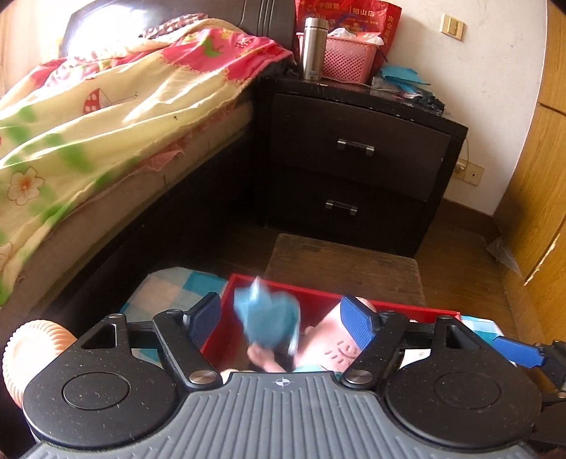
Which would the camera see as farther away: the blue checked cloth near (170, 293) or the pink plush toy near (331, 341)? the blue checked cloth
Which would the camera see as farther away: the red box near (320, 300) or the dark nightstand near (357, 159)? the dark nightstand
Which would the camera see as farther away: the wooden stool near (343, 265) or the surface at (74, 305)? the wooden stool near (343, 265)
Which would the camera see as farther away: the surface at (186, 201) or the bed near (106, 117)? the surface at (186, 201)
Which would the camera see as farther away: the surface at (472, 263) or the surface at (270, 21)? the surface at (472, 263)
